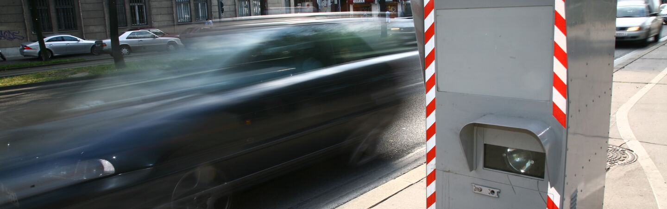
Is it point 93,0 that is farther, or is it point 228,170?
point 93,0

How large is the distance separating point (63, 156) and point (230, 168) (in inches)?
49.0

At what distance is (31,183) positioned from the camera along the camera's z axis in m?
2.86

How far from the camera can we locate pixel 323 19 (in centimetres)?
570

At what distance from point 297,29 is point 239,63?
858mm

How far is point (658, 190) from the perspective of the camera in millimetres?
3961

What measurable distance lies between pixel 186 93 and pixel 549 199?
2892mm

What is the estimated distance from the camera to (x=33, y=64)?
1969 centimetres

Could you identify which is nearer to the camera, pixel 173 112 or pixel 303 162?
pixel 173 112

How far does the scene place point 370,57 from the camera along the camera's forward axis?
5.53 metres

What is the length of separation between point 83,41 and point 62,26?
3897 millimetres

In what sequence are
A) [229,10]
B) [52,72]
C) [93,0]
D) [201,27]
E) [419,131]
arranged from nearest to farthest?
[201,27]
[419,131]
[52,72]
[93,0]
[229,10]

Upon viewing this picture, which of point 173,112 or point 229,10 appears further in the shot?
point 229,10

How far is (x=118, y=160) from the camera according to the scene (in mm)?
3191

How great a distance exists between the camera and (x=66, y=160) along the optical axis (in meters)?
3.01

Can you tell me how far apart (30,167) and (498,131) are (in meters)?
2.66

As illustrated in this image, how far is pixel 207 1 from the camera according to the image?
3198cm

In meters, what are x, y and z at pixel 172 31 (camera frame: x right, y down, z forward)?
(-9.97, -4.51, 29.98)

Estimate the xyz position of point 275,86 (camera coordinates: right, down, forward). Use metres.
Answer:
(-0.52, -0.17, 4.41)

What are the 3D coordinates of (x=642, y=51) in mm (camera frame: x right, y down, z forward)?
(8474, -1443, 13320)

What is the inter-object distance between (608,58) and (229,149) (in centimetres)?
268

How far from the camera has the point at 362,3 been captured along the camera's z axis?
123ft

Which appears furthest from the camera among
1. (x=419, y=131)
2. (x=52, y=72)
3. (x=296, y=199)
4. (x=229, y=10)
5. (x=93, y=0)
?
(x=229, y=10)
